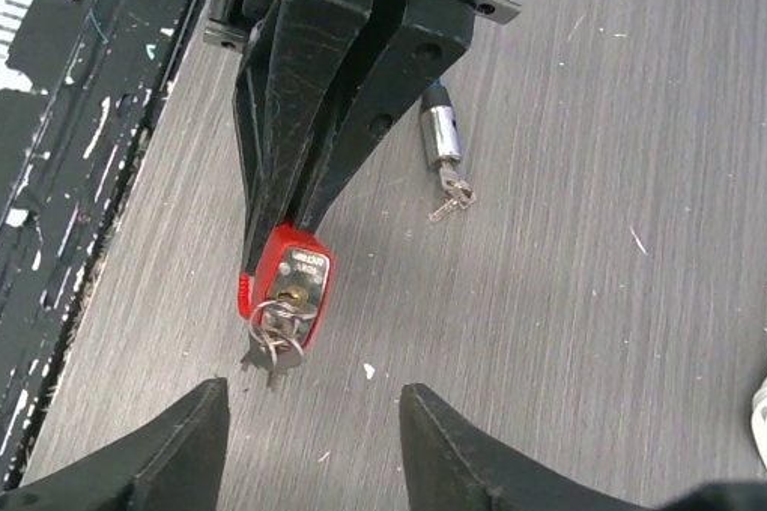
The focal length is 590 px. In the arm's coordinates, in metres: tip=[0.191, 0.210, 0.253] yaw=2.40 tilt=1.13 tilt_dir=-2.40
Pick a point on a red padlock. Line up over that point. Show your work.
Red padlock: at (294, 272)
Where the gripper would land: (245, 442)
Error right in the picture ≈ -0.003 m
Error up in the picture ≈ 0.038 m
Picture right, in the arm's axes = (cos(yaw), sin(yaw)) = (cos(2.40), sin(2.40)) = (-0.737, 0.675)
Picture up, in the arm's axes = (-sin(yaw), cos(yaw)) = (-0.675, -0.737)
Move = error right · picture right + error up · picture up = -0.003 · (-0.737, 0.675) + 0.038 · (-0.675, -0.737) = (-0.023, -0.030) m
New position = tip + move = (0.191, 0.210) + (-0.023, -0.030) = (0.168, 0.180) m
Distance to move = √((-0.023)² + (-0.030)²) = 0.038 m
Already lined up (within 0.02 m)? 0.038 ≥ 0.02, so no
